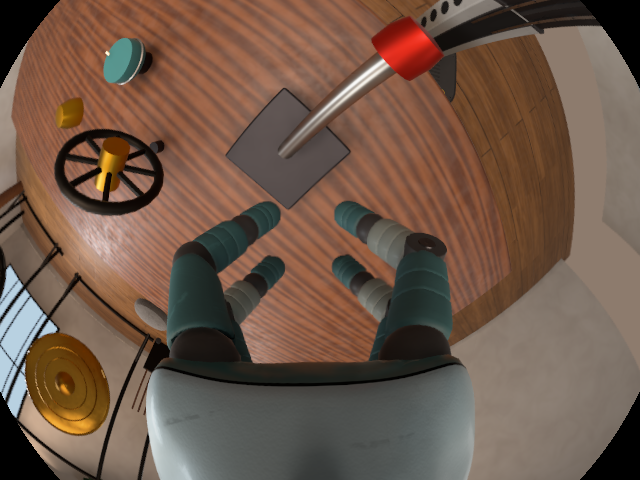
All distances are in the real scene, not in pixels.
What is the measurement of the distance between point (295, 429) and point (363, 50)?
56.0cm

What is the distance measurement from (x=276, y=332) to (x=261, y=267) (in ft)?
2.807

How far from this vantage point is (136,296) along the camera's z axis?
2.009m

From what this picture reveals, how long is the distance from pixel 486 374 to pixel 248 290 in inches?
136.06

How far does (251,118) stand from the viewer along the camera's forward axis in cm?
42.6

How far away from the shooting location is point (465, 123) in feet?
3.443

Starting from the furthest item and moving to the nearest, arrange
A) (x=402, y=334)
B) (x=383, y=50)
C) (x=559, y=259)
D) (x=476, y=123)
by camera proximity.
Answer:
(x=559, y=259) → (x=476, y=123) → (x=383, y=50) → (x=402, y=334)

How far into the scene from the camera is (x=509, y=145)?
1.080 m

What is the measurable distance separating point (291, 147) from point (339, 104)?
0.145m

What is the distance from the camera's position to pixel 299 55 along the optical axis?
1.137ft

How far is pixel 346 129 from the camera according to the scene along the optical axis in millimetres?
445

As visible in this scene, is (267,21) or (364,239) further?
(267,21)

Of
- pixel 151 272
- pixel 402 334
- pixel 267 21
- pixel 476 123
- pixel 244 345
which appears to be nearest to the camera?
pixel 402 334

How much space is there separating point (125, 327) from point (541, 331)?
6757 millimetres

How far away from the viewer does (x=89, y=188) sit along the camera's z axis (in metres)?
0.472

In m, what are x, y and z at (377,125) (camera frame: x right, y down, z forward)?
(0.135, -0.268, 0.437)

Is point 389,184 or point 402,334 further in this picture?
point 389,184

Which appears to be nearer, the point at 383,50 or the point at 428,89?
the point at 383,50

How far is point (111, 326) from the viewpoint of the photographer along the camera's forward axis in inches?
105.32

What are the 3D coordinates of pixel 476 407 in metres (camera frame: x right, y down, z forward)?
(2.091, 2.238, 1.657)

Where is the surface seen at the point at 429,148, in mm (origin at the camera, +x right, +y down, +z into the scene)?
(279, -233, 460)

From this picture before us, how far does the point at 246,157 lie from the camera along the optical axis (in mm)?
421

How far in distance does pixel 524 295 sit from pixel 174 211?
3.945 metres
